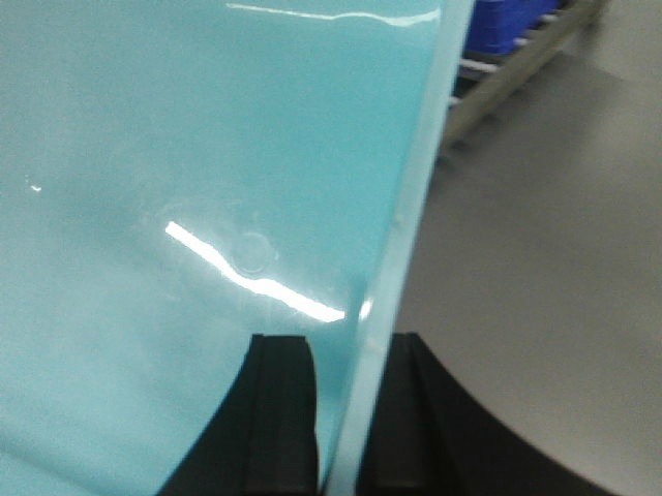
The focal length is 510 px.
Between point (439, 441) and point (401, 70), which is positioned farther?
point (401, 70)

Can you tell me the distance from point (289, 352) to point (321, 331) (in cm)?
7.1

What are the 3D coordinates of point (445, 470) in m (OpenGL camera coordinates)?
(0.015, -0.032, -0.069)

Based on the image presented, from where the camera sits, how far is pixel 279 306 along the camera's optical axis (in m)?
0.17

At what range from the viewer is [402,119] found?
0.18m

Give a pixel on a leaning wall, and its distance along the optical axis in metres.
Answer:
(415, 208), 0.117 metres

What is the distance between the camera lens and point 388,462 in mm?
76

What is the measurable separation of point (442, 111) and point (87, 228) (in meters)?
0.14

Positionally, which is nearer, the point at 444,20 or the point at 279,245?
the point at 444,20

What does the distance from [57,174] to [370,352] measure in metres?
0.17

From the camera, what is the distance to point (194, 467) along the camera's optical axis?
69 millimetres

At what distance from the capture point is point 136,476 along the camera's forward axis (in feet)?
0.59

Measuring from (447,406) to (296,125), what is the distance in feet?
0.42

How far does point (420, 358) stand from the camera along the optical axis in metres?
0.10

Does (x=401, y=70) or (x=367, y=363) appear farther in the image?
(x=401, y=70)

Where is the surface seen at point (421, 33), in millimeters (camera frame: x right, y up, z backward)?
(32, 71, -183)

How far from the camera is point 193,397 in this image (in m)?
0.18

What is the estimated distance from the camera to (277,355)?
3.79 inches
